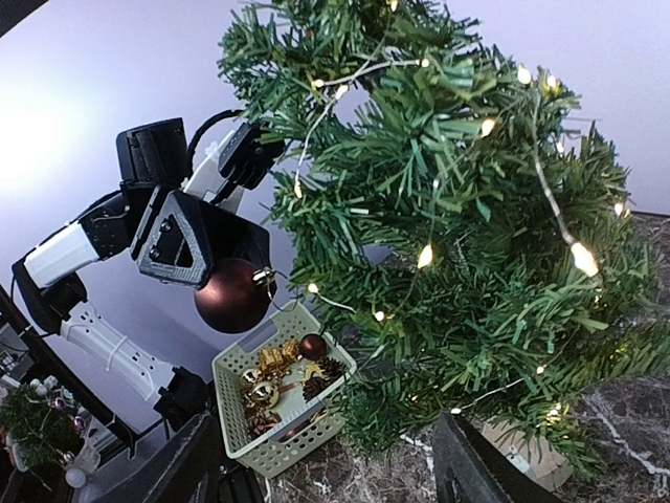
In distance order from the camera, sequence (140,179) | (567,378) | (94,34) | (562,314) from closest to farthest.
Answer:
(562,314), (567,378), (140,179), (94,34)

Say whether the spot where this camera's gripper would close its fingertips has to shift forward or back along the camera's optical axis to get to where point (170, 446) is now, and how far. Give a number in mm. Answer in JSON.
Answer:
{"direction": "back", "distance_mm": 22}

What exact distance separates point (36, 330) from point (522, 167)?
0.860 m

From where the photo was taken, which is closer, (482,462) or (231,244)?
(482,462)

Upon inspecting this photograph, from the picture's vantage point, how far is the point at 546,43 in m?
0.430

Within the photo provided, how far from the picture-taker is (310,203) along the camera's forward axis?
16.0 centimetres

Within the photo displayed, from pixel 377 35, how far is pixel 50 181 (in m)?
0.716

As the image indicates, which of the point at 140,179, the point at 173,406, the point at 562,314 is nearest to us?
the point at 562,314

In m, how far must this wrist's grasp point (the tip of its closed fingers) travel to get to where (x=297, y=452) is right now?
0.401

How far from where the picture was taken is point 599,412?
0.265m

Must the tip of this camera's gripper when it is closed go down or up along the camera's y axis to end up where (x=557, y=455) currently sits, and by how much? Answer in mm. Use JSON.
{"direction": "down", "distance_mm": 118}

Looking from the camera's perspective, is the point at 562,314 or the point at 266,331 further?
the point at 266,331

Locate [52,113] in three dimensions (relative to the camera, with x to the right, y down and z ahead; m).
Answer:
(-0.547, -0.277, 0.538)

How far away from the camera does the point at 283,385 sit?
1.985 feet

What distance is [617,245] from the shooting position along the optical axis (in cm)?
12.6

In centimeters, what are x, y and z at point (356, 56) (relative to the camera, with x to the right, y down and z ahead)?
(1.3, -8.5, 14.0)

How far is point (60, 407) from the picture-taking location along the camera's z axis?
0.627 metres

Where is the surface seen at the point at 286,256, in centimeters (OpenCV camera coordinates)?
(-8.5, 0.9, 77.5)

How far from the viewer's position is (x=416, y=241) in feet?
0.510

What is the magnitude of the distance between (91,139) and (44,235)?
21.6cm

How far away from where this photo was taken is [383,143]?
0.448ft

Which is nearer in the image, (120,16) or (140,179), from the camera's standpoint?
(140,179)

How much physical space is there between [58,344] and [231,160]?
670 millimetres

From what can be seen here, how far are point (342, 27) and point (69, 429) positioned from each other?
943 mm

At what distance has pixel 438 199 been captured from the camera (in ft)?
0.355

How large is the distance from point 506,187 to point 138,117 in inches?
28.04

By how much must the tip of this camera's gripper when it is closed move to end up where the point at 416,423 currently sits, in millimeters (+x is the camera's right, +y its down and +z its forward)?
(46, 36, 72)
